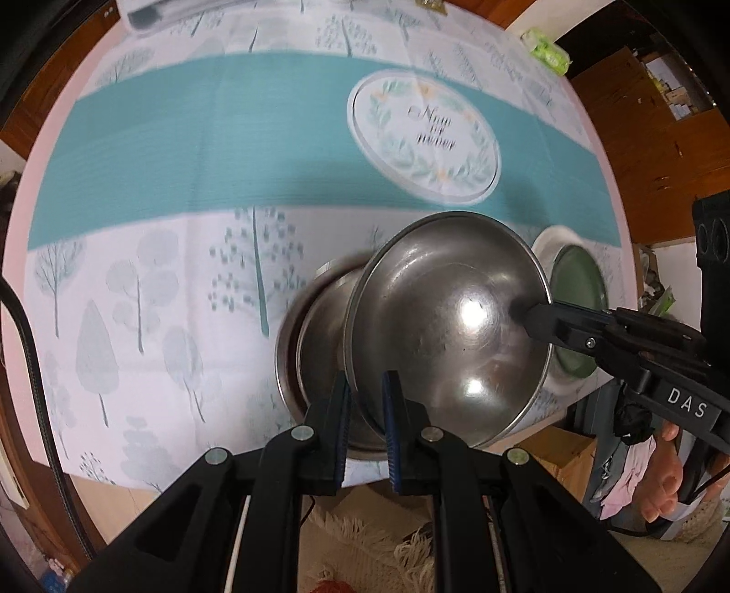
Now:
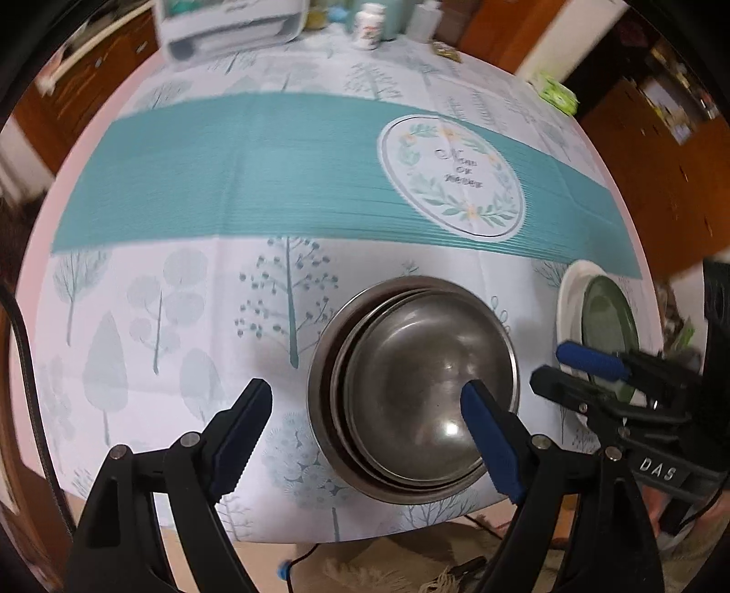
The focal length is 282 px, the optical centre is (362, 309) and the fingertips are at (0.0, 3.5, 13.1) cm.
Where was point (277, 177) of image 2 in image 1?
[243, 146]
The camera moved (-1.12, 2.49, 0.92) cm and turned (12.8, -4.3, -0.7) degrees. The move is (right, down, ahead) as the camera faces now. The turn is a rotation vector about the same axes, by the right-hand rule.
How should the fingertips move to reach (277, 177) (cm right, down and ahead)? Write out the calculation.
Same point in image 1: (243, 146)
Lens distortion: too large to triangulate
Depth ~ 23.6 cm
Right of the camera ~ -8.0 cm
Down from the camera ~ -12.5 cm
From the fingertips = (right, down, depth) - fingertips = (-8.0, -12.5, 23.6) - (0.0, 3.5, 13.1) = (-8.0, -16.0, 10.5) cm
Would the fingertips close on that exact spot? no
